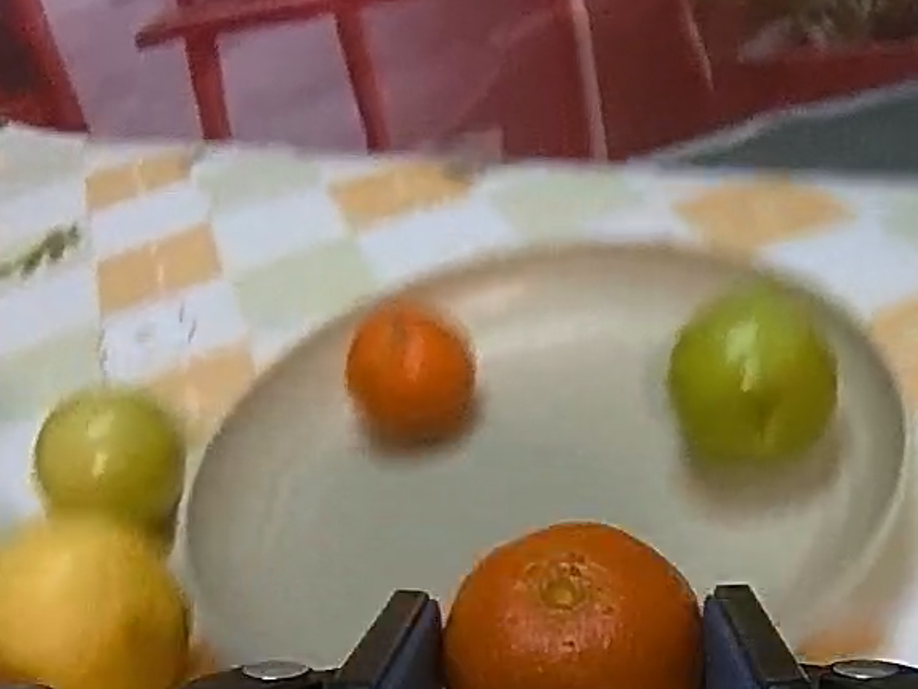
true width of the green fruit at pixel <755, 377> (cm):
4
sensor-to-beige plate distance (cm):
34
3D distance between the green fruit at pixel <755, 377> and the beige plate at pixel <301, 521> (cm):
14
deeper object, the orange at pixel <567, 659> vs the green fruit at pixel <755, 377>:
green fruit
